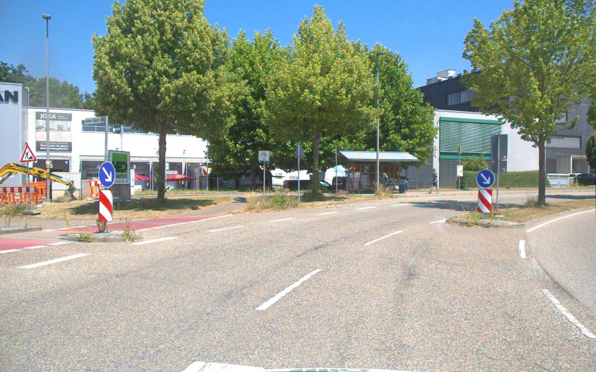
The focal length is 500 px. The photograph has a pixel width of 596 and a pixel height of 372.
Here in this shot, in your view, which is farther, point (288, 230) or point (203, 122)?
point (203, 122)

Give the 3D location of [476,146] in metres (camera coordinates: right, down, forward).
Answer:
(16.70, -3.33, 48.16)

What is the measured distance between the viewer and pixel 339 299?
656 centimetres

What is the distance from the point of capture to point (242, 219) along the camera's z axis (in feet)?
55.7

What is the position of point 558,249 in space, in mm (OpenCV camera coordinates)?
(5898, 1470, 11571)

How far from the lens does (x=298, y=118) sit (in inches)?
966

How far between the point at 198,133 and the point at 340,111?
6812 millimetres

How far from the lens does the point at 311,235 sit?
13071 millimetres

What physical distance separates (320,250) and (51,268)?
5.08 meters

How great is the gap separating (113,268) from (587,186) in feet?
158

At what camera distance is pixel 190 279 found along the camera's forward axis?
295 inches

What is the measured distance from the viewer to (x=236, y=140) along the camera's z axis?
33998mm

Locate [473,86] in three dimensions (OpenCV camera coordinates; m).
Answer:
(7.47, -4.07, 22.00)

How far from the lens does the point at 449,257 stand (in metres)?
10.2

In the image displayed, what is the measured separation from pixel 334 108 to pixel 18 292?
60.4 feet

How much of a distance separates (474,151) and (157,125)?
34.2 m

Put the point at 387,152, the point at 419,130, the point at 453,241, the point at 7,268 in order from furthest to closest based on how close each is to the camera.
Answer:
the point at 419,130
the point at 387,152
the point at 453,241
the point at 7,268

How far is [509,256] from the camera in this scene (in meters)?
10.5

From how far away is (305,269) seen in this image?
8.55 meters

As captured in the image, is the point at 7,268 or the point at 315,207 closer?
the point at 7,268

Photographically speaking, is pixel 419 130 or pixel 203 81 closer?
pixel 203 81

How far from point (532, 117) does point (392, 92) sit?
17.4 metres

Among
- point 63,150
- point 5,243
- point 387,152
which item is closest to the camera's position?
point 5,243
